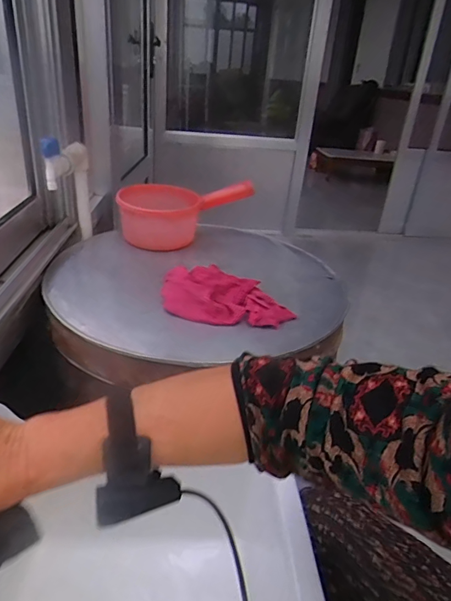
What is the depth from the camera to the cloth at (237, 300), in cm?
66.2
